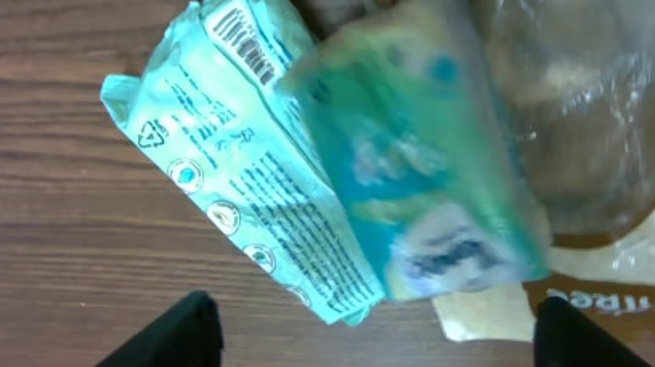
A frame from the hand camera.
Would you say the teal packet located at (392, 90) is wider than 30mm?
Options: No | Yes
Yes

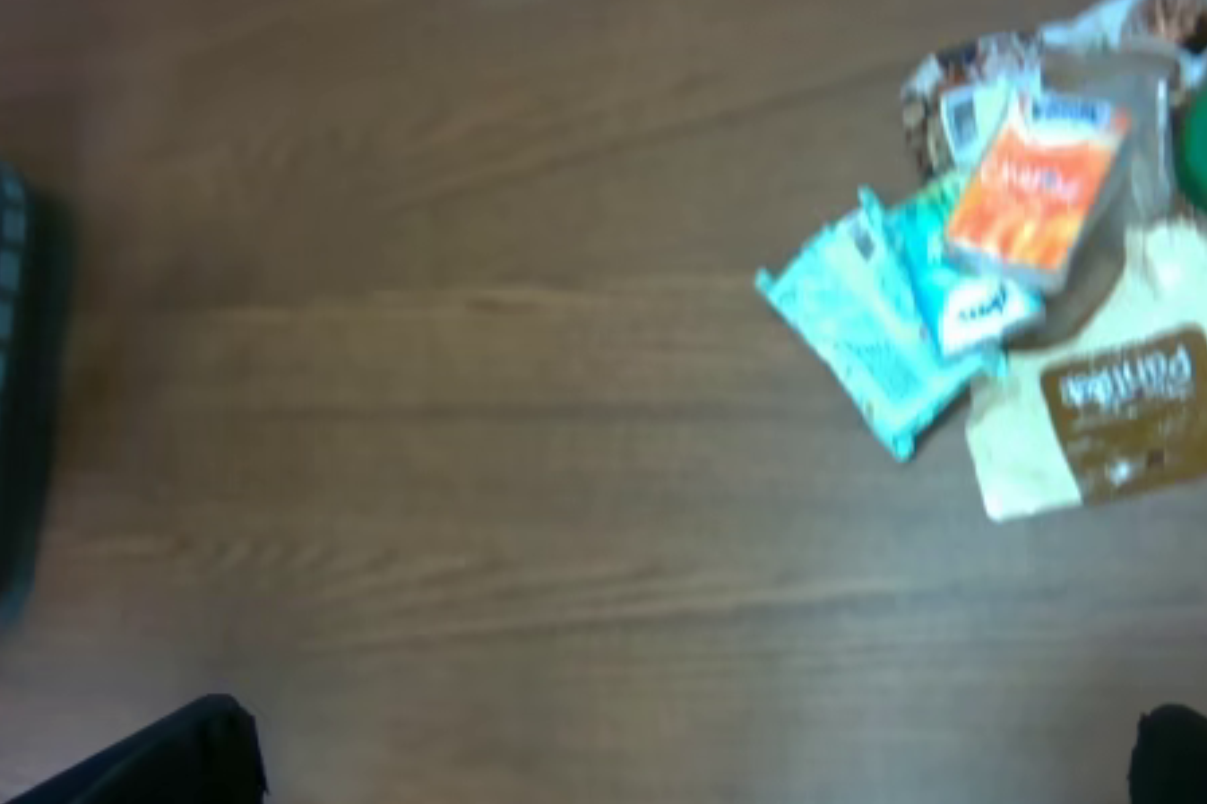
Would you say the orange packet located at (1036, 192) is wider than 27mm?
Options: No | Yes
Yes

